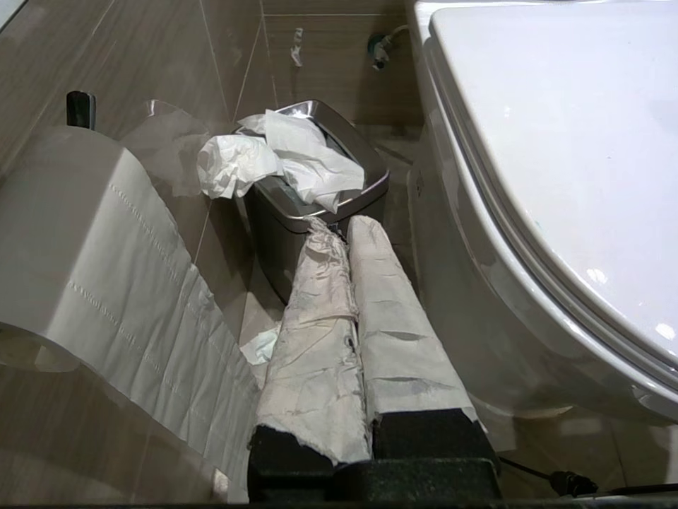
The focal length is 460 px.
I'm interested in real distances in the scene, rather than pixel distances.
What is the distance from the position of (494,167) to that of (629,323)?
0.170 meters

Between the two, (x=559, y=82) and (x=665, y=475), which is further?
(x=665, y=475)

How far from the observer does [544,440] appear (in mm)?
724

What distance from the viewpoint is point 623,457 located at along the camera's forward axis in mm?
710

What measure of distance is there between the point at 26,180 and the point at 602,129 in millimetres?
474

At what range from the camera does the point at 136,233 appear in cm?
23.3

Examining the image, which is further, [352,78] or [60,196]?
[352,78]

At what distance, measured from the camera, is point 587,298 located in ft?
1.182

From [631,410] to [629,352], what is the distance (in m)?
0.082

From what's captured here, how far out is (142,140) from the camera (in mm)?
423

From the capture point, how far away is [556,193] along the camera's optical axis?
1.351ft

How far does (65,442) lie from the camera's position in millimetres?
333

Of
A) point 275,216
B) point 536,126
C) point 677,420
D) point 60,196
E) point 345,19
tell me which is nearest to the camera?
point 60,196

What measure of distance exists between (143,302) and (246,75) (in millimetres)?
680

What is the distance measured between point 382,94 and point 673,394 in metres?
0.895

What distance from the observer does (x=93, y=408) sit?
368 millimetres

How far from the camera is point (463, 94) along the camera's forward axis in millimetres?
491

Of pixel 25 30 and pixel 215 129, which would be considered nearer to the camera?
pixel 25 30

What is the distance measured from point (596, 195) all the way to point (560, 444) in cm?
47.3

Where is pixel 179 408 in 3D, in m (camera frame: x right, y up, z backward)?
(-0.106, -0.101, -0.294)

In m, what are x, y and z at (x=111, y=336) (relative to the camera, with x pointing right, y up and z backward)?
(-0.109, -0.040, -0.212)

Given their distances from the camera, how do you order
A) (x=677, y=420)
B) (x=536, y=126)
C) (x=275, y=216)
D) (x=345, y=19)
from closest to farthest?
(x=677, y=420) → (x=536, y=126) → (x=275, y=216) → (x=345, y=19)

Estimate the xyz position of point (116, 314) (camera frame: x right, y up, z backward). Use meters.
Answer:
(-0.108, -0.029, -0.214)
